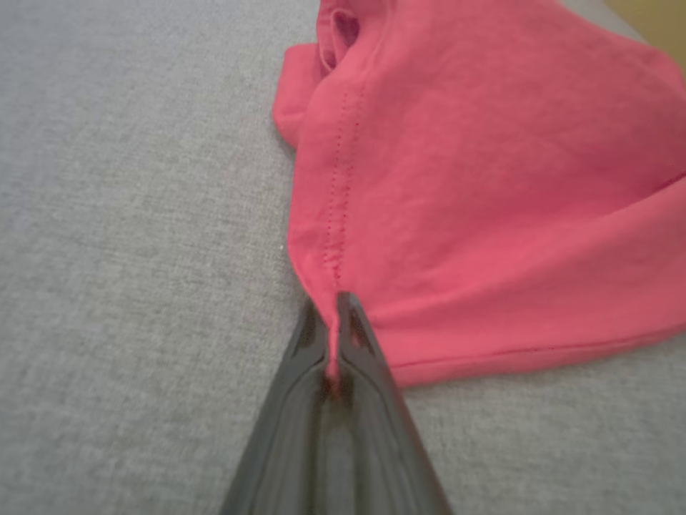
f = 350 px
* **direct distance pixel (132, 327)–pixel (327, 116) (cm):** 8.4
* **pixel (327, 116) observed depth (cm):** 11.4
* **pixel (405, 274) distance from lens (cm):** 10.6
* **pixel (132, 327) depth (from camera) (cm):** 8.3
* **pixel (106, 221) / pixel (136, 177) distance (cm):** 2.0
